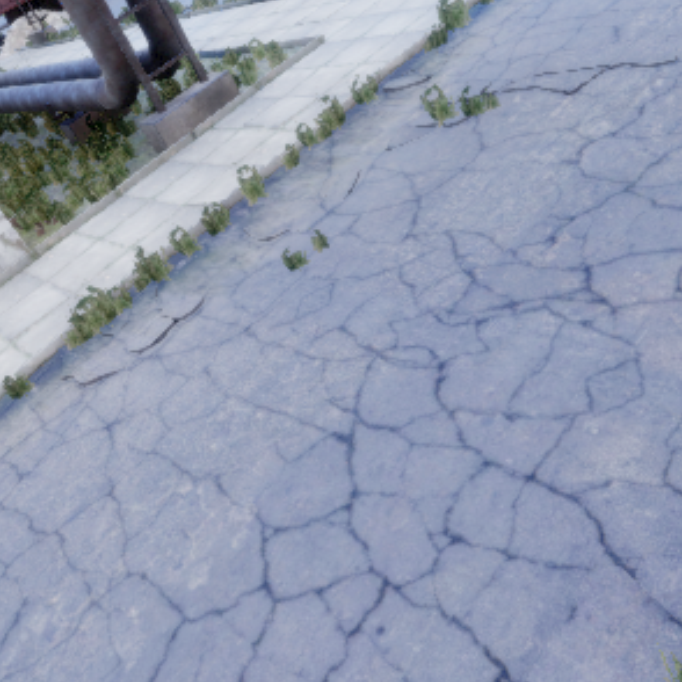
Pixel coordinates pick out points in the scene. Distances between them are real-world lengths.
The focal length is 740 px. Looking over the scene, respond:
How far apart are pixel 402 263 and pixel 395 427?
83.5 inches

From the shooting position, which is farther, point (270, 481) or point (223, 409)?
point (223, 409)

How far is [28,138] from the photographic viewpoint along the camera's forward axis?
1791cm

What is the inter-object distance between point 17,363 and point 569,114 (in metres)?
6.92

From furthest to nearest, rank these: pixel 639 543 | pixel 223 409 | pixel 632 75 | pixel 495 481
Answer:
pixel 632 75, pixel 223 409, pixel 495 481, pixel 639 543

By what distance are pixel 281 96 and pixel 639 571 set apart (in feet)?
33.8

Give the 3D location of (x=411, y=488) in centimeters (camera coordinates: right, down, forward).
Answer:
(46, 97, 502)

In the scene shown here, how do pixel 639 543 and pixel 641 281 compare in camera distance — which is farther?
pixel 641 281

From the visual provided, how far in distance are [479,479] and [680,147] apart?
3.88m

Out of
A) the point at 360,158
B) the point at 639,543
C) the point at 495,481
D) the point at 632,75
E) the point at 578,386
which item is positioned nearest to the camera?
the point at 639,543

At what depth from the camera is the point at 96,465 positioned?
6.60 metres

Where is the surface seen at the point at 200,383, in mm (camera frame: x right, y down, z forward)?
(-1329, 389, 6911)

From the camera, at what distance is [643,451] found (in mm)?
4555

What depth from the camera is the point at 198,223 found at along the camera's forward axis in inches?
369

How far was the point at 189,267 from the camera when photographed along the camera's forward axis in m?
8.85

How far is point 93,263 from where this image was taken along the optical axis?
10.1m

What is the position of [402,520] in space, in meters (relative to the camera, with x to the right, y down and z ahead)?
(0.38, 1.15, 4.86)

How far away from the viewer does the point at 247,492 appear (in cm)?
559

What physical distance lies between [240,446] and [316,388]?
0.79 meters

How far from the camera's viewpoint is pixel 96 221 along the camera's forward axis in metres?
11.4

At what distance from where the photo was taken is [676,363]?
16.3 ft

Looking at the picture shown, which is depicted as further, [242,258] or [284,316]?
[242,258]

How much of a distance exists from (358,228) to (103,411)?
3238 mm
